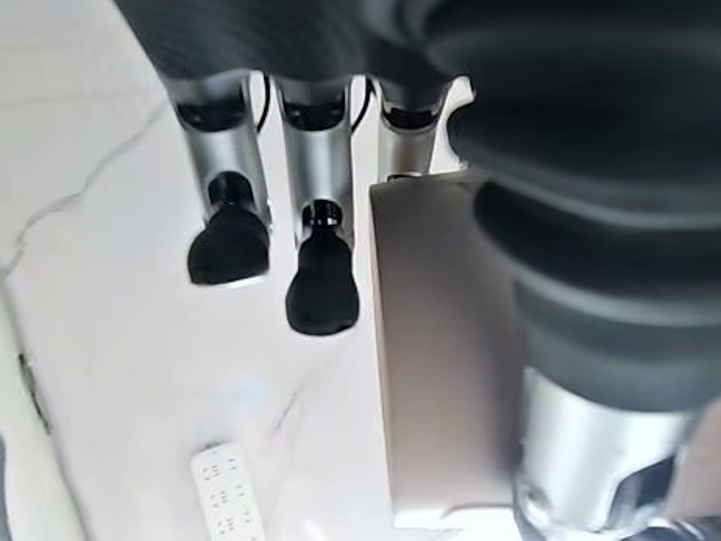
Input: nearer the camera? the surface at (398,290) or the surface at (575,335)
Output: The surface at (575,335).
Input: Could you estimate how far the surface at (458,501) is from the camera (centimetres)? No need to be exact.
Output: 10 centimeters.
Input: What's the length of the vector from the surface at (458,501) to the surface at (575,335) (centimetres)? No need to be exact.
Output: 6 centimeters.
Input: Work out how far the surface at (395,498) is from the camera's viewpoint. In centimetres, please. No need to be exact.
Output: 11 centimeters.
